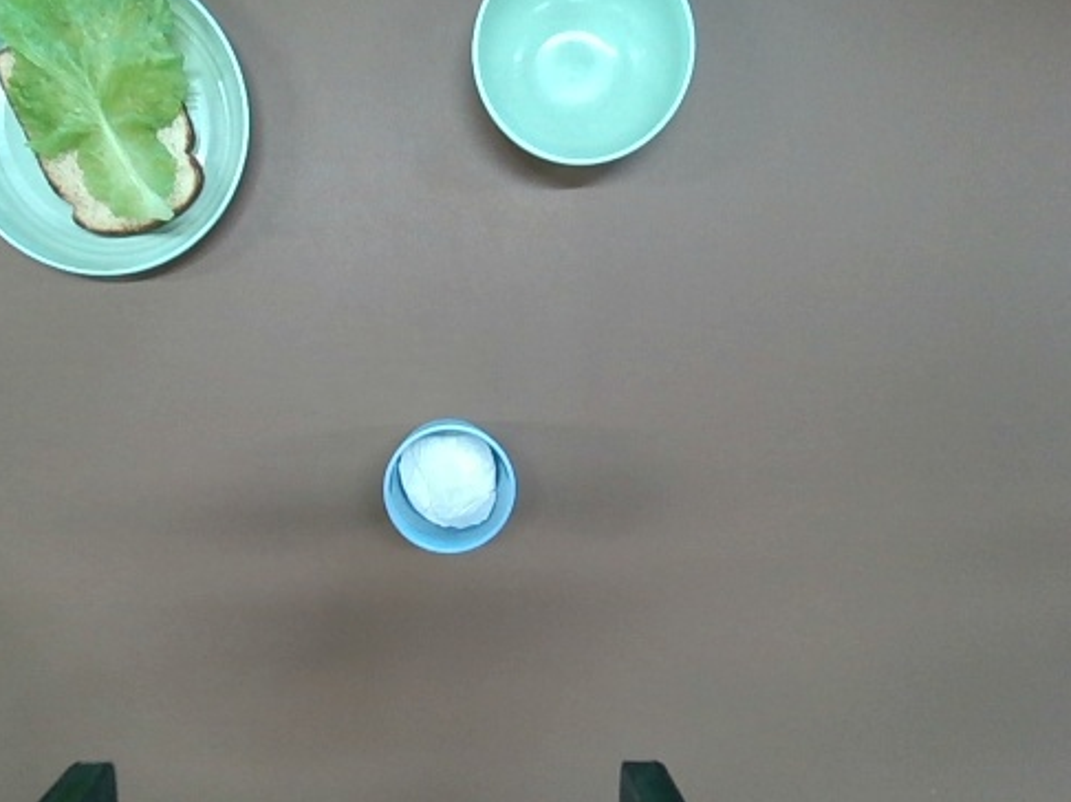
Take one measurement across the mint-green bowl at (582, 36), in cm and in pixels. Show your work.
Real size ~ 13.5 cm
Edge pixels: (472, 47), (693, 47)
Apparent size = 693 - 472 = 221 px
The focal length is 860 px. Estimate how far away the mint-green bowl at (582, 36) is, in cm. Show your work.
Depth = focal length * real size / apparent size = 860 * 13.5 / 221 = 52.5 cm
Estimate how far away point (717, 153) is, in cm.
57.5
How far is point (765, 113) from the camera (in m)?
0.571
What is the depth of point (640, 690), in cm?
64.4
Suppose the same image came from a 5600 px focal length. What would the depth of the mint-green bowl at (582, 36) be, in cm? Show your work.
Depth = focal length * real size / apparent size = 5600 * 13.5 / 221 = 342.1 cm
